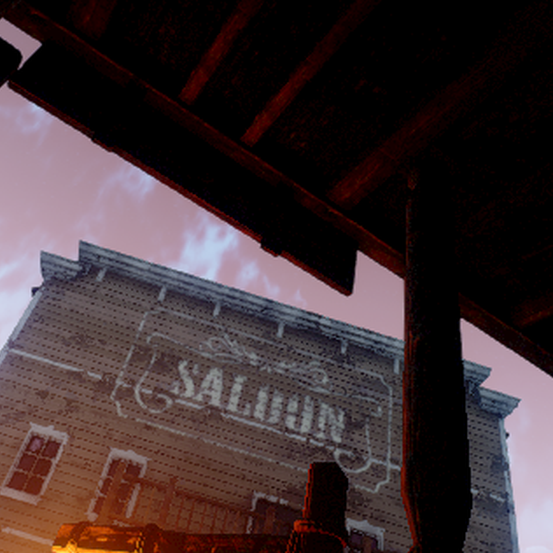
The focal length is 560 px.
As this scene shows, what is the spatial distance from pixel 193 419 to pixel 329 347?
482cm

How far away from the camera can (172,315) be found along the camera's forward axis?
53.4 ft

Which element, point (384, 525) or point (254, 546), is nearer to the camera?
point (254, 546)

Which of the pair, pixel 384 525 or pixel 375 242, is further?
pixel 384 525

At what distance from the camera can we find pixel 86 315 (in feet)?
50.8

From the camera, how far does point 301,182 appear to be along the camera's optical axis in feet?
10.1

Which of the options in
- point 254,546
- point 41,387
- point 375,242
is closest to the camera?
point 254,546

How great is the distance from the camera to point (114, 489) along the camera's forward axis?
9.95m

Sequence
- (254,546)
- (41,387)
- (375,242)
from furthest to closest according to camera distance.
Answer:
(41,387) > (375,242) > (254,546)

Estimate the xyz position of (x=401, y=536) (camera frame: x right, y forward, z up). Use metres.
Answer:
(3.03, 14.17, -6.37)

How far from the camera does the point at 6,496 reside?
39.9ft

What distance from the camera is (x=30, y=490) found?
12851mm

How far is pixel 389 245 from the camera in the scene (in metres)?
3.28

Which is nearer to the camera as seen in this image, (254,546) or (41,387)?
(254,546)

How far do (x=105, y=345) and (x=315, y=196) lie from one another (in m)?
13.2

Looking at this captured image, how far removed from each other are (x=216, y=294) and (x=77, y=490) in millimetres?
6626

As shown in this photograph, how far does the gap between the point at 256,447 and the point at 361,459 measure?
9.37 feet

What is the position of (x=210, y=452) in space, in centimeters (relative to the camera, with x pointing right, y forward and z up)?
(-168, 1409, -440)

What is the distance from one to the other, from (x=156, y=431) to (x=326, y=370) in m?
5.26

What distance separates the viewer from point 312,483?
2.69m

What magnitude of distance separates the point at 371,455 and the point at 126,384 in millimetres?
6785

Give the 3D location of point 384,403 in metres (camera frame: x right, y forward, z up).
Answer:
(3.04, 16.39, -3.62)

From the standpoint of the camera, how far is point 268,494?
13861mm
